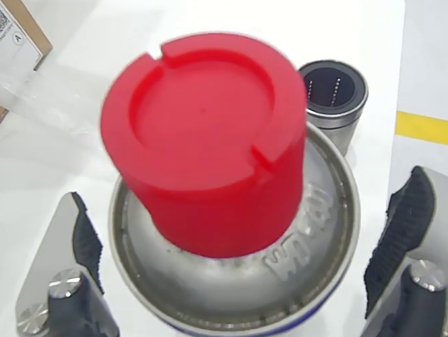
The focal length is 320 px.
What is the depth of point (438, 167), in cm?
99.5
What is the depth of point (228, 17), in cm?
36.2
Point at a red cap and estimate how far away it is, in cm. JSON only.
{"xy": [203, 130], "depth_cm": 5.1}
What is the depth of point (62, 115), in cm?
31.5
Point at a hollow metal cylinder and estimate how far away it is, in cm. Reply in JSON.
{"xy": [335, 86], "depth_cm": 22.1}
